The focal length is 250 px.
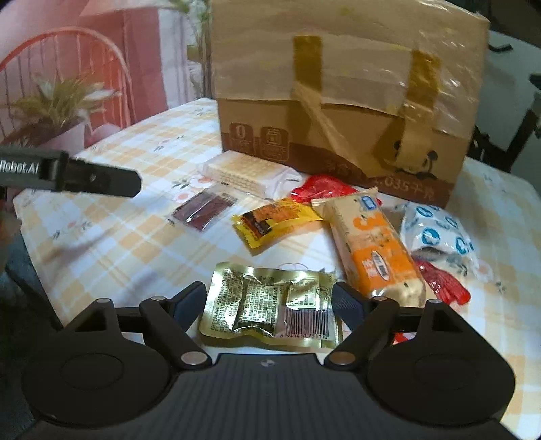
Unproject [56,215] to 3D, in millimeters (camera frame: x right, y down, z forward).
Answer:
(-280, -11, 250)

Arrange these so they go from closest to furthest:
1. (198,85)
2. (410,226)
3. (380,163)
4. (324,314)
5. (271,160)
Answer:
1. (324,314)
2. (410,226)
3. (380,163)
4. (271,160)
5. (198,85)

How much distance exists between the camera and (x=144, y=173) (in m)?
0.312

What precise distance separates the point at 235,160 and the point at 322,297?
0.189 m

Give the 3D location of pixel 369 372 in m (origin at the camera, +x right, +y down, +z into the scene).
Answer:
(0.024, 0.035, 0.049)

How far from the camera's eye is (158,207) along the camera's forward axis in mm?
249

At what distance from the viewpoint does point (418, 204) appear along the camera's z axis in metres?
0.187

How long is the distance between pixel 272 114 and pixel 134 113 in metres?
0.482

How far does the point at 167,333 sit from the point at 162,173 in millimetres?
280

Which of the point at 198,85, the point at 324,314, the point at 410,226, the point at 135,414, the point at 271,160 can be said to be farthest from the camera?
the point at 198,85

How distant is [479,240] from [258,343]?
235 mm

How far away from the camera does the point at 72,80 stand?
35.9cm

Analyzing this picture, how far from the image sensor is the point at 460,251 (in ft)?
0.505

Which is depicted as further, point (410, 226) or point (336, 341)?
point (410, 226)

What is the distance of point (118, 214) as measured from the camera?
24.4 centimetres

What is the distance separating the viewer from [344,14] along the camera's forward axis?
155 mm

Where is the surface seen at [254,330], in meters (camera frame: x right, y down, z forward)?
(-0.007, 0.063, 0.139)

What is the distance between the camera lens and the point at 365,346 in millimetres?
61

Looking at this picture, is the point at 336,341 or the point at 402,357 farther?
the point at 336,341

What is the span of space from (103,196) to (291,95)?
0.256 m

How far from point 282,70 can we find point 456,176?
20.5 cm

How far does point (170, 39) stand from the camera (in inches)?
20.34

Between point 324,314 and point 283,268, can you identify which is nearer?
point 324,314
